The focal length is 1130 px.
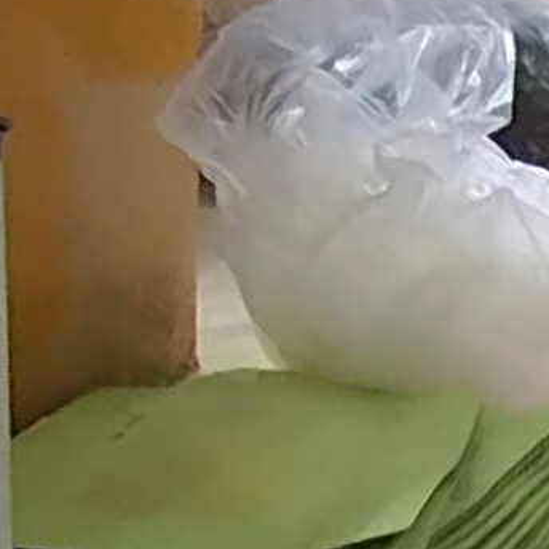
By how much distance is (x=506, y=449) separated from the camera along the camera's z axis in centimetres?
58.6

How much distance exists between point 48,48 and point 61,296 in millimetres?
141

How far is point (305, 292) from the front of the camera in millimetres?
634

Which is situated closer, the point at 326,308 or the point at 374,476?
the point at 374,476

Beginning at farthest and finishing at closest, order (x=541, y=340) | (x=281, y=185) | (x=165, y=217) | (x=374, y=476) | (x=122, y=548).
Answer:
(x=165, y=217) > (x=541, y=340) > (x=281, y=185) > (x=374, y=476) > (x=122, y=548)

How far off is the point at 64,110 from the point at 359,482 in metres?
0.293

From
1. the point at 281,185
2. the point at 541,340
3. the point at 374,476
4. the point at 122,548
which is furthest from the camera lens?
the point at 541,340

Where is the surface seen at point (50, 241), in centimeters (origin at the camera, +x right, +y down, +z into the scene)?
(-12.6, -1.9, 66.6)

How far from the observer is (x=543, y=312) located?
2.170 ft

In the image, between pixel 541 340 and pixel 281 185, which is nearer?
pixel 281 185

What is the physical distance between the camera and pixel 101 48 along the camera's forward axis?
690 mm

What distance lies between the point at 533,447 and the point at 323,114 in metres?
0.227

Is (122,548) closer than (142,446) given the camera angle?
Yes

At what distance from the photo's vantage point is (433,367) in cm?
67.9

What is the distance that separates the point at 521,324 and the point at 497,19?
18.9cm

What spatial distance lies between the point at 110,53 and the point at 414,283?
0.235 m

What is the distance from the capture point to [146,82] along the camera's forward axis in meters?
0.730

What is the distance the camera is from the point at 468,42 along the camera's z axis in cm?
65.8

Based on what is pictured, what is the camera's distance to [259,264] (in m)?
0.619

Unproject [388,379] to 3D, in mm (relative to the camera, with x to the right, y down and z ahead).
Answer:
(70, 63, 690)

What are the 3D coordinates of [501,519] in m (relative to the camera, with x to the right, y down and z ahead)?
(0.108, 0.117, 0.538)

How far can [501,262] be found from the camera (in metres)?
0.637

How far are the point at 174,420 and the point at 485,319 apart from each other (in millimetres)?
186
